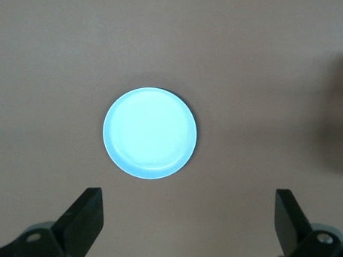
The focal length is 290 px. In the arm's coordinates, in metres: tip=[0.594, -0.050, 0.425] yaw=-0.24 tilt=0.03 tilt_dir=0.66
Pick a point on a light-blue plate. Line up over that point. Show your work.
Light-blue plate: at (150, 132)
Going straight down, the gripper lands at: (199, 111)
Offset right in the picture ≈ -0.099 m
Offset up in the picture ≈ -0.041 m
Picture right, in the arm's axes = (cos(yaw), sin(yaw)) = (cos(-0.24), sin(-0.24)) = (0.971, -0.238)
Picture up, in the arm's axes = (-sin(yaw), cos(yaw)) = (0.238, 0.971)
Move = offset right × picture right + offset up × picture up = -0.099 × (0.971, -0.238) + (-0.041) × (0.238, 0.971) = (-0.106, -0.016) m
New position = tip + move = (0.594, -0.050) + (-0.106, -0.016) = (0.488, -0.066) m
Distance to move = √((-0.106)² + (-0.016)²) = 0.107 m
Lined up before moving (within 0.02 m)? 0.107 ≥ 0.02, so no
